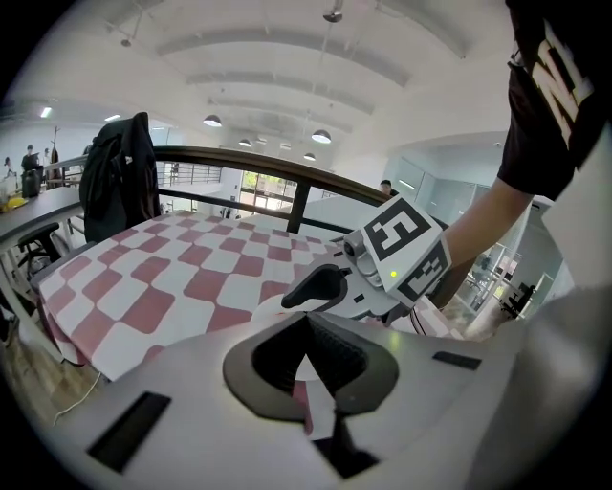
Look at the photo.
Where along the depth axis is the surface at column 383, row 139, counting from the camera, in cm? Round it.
260 cm
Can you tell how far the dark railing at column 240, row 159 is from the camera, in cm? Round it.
52 cm
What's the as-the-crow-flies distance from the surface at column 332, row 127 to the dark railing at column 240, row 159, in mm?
5605 mm
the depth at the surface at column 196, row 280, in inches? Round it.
9 in
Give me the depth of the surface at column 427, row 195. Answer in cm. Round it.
316 cm
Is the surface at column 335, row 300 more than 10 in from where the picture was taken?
No
